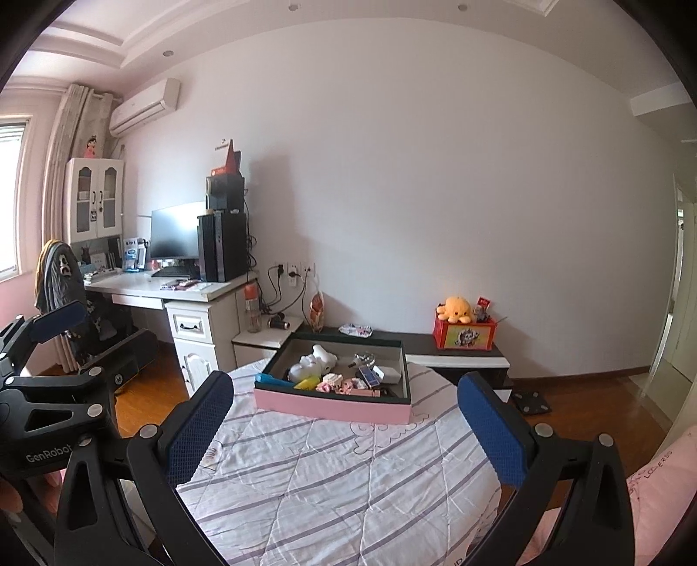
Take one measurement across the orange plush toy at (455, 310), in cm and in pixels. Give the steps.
Real size ≈ 13.8 cm
Opposite edges: (455, 296), (455, 323)
Size in the image = 323 - 296 = 27 px
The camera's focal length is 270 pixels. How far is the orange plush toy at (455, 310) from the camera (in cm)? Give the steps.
Distance from the camera = focal length · real size / size in the image = 270 · 13.8 / 27 = 138.0 cm
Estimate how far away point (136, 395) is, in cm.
132.4
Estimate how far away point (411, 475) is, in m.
0.312
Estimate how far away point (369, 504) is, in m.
0.269
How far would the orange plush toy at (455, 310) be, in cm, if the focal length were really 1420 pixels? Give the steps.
Distance from the camera = focal length · real size / size in the image = 1420 · 13.8 / 27 = 725.8 cm
